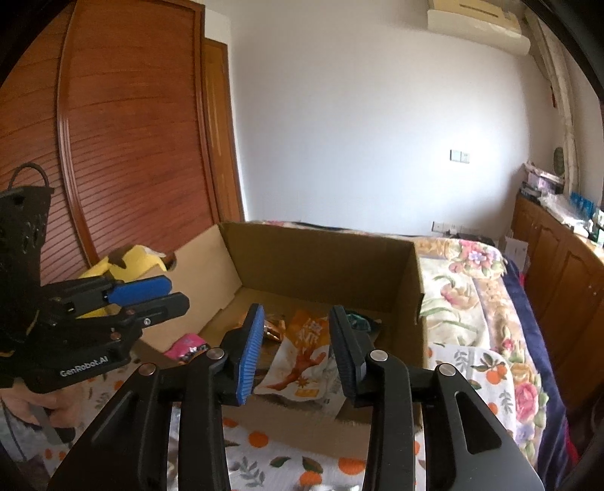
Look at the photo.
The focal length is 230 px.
The range from the camera to the point at (107, 334) is 0.09 meters.
Comparing how far the point at (307, 240) and the point at (219, 95) are from the camera, the farther is the point at (219, 95).
The 3D distance between the point at (219, 95) and the point at (158, 248) comes to 1.56 meters.
From the look of it, the point at (333, 221) is 2.03 meters from the camera.
The camera depth at the point at (158, 248) is 0.86 meters.
The distance of the point at (389, 185) from the point at (439, 125) is about 0.65 meters.
Measured from the camera, the point at (389, 185) is 1.68 meters away.
The point at (307, 240) lies at a distance from the point at (107, 334) of about 0.27 meters.
